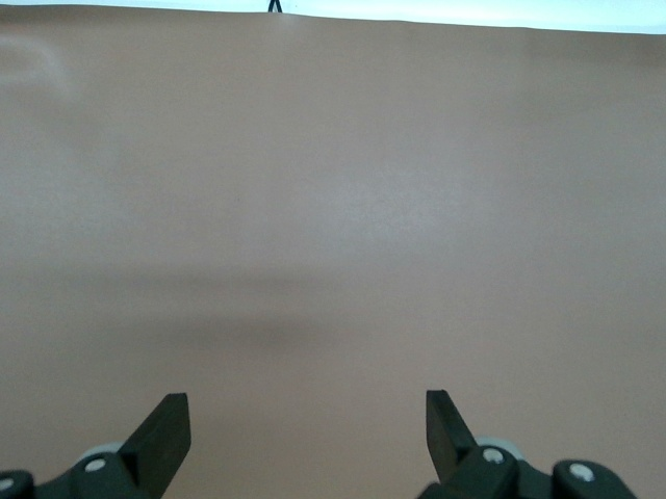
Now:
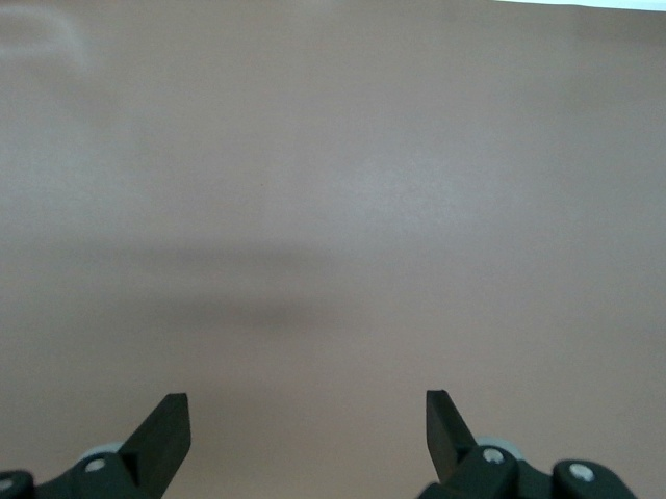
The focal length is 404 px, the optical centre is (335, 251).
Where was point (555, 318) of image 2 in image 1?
[522, 317]
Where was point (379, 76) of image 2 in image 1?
[346, 95]
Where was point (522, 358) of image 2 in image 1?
[493, 356]
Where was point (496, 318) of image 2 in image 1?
[467, 319]
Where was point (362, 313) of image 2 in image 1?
[339, 319]
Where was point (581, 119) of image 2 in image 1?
[535, 129]
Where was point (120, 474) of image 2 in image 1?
on the gripper
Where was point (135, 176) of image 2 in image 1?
[117, 194]
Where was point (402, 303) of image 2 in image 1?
[376, 307]
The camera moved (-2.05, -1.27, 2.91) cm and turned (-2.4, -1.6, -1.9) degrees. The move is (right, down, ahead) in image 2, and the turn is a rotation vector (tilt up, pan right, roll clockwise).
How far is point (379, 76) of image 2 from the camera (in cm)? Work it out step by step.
Match in image 1: (346, 95)
Lens distortion: small
Corrected for the turn = (346, 95) rotated by (2.4, 1.6, 1.9) degrees = (363, 76)
Disparity in x = 363 - 379 = -16 px
Pixels from centre = 363 - 335 = 28 px
Depth = (focal length * move right - pixels from centre * move ahead) / disparity = (404 * (-2.05) - 28 * 2.91) / (-16) = (-828.2 - 81.48) / (-16) = -909.68 / (-16) = 56.9 cm
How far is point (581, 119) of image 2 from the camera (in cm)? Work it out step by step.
Match in image 1: (535, 129)
Lens distortion: small
Corrected for the turn = (535, 129) rotated by (2.4, 1.6, 1.9) degrees = (556, 115)
Disparity in x = 556 - 581 = -25 px
Pixels from centre = 556 - 335 = 221 px
Depth = (focal length * move right - pixels from centre * move ahead) / disparity = (404 * (-2.05) - 221 * 2.91) / (-25) = (-828.2 - 643.11) / (-25) = -1471.31 / (-25) = 58.9 cm
